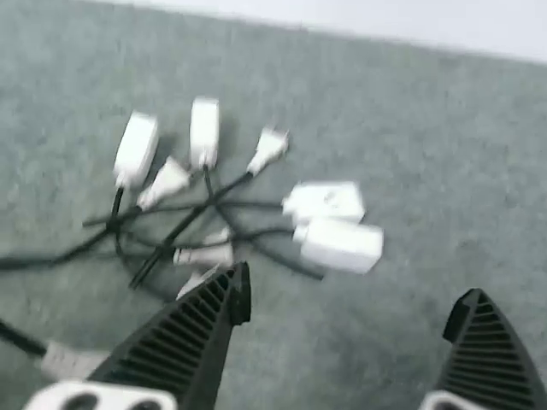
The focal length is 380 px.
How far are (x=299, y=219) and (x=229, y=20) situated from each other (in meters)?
0.241

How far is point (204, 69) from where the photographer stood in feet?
1.161

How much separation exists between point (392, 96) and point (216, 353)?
0.314 meters

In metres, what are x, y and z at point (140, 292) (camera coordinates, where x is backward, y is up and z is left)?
(-0.242, -0.055, 0.088)

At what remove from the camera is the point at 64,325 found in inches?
9.00

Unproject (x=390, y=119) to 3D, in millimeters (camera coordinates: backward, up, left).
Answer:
(-337, 75, -95)

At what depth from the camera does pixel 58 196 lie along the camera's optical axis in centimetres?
27.2

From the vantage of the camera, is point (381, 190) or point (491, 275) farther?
point (381, 190)

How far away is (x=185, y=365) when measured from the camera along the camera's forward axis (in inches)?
3.29

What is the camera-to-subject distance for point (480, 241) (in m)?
0.279

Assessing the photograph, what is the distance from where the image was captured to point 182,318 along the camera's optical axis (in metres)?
0.095

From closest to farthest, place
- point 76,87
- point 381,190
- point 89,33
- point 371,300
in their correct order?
1. point 371,300
2. point 381,190
3. point 76,87
4. point 89,33

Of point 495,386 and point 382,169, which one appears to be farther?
point 382,169

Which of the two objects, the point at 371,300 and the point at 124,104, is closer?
the point at 371,300

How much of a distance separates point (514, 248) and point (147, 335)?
274 mm

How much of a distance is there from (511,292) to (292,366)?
156mm

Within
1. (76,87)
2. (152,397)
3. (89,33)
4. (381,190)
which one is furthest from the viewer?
(89,33)

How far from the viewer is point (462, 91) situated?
0.362m

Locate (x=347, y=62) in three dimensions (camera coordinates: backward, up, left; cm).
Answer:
(-37.3, 13.8, -6.3)

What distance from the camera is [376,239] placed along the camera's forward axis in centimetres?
24.5

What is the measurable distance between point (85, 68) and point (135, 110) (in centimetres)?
7.1

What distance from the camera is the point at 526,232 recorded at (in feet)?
0.938

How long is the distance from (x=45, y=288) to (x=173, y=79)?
0.201 meters
